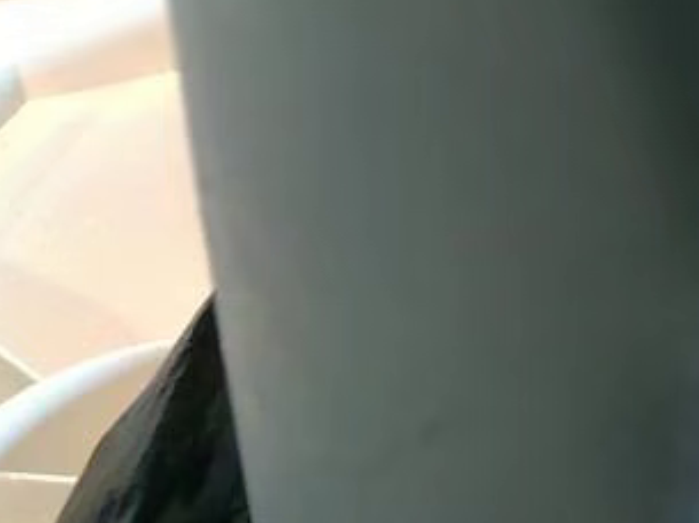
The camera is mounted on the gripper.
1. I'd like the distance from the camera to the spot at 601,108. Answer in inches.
I'd say 1.7 in.
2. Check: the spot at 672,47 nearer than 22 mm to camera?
no
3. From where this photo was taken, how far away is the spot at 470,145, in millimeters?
About 45 mm from the camera.
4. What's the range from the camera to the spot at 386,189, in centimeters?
Roughly 4.9 cm from the viewpoint.
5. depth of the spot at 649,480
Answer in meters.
Roughly 0.052 m.
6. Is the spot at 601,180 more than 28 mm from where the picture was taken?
yes
